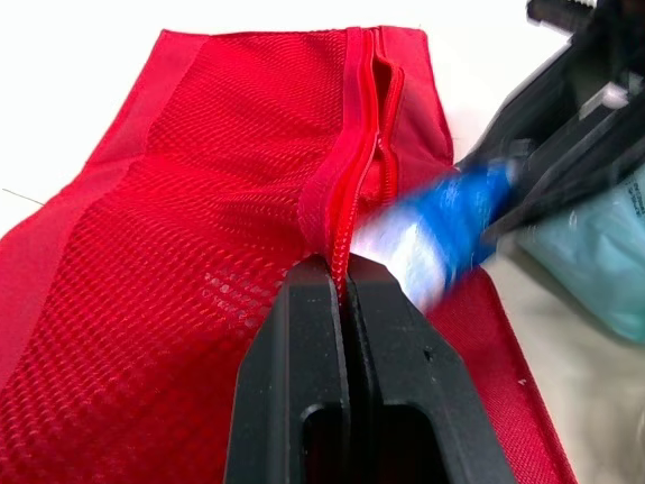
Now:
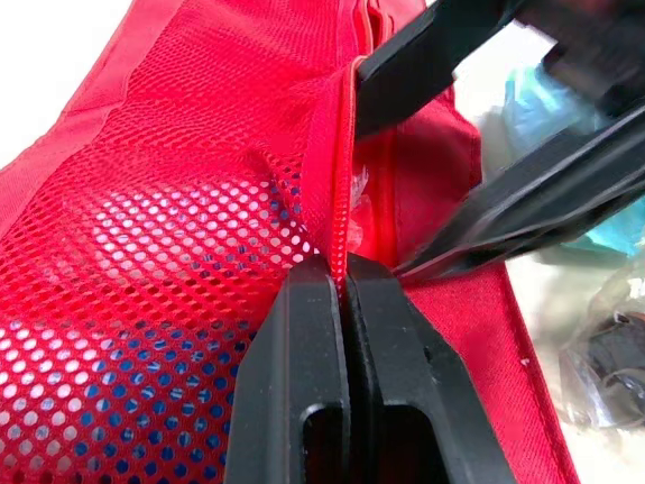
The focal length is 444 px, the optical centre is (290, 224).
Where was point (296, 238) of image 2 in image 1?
hidden
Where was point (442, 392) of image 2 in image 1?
on the gripper
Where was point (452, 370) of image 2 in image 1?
on the gripper
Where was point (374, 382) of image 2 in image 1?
on the gripper
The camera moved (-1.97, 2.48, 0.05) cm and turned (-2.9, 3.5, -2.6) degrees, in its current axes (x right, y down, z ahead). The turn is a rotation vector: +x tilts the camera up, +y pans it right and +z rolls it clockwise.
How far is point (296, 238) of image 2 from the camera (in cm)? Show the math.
Same point in image 1: hidden, so can't triangulate
Depth: about 11.8 cm
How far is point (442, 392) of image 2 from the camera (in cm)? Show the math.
Same point in image 1: it moves with the camera, so can't triangulate
Depth: about 5.8 cm
